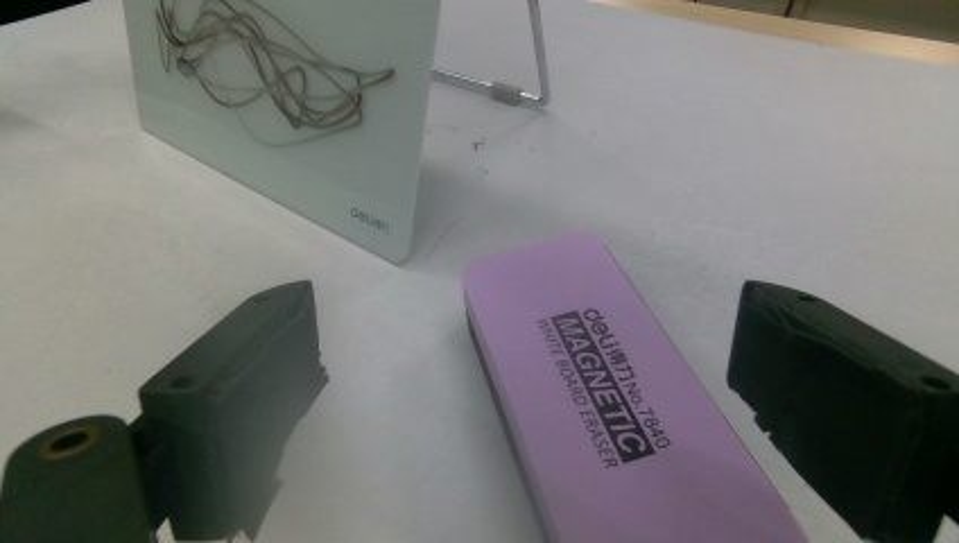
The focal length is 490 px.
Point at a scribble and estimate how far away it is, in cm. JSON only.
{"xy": [288, 75], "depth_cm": 20.5}
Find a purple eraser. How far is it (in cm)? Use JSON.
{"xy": [643, 473], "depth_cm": 11.4}
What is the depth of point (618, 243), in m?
0.210
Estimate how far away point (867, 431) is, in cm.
6.8
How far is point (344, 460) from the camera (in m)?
0.148
